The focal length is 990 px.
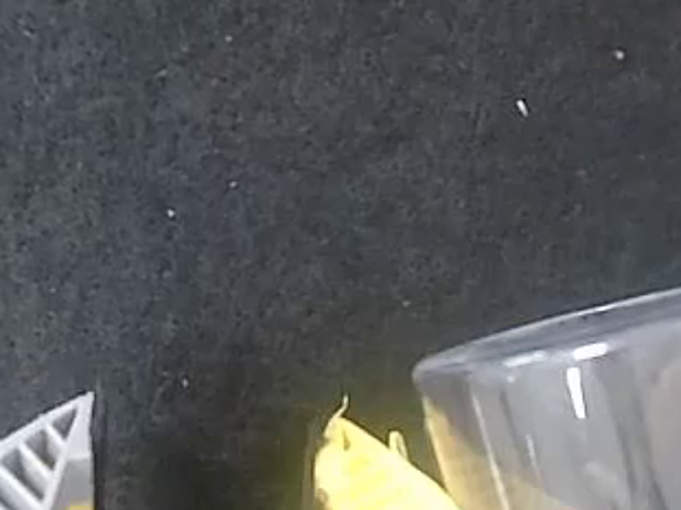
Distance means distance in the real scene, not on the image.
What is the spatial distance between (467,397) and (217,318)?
3.9 centimetres

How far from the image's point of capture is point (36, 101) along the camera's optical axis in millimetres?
154

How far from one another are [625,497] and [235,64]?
0.277ft

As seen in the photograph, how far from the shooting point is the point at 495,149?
0.506 ft

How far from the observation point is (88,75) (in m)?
0.15

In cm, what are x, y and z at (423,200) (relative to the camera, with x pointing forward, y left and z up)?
(15.3, -1.2, 0.8)

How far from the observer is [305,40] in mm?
155

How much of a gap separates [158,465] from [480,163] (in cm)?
6.7

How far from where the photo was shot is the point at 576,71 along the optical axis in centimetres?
15.5

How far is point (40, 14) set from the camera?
0.509 ft

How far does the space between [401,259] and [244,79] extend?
3.7cm

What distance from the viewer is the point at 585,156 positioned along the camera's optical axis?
154 mm

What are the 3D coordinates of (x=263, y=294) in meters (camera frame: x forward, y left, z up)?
(0.152, 0.012, -0.006)

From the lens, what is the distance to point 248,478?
0.15 meters

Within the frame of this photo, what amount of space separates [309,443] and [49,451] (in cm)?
4.6

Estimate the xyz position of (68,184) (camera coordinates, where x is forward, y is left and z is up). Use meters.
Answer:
(0.153, 0.042, 0.011)

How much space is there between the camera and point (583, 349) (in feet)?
0.47
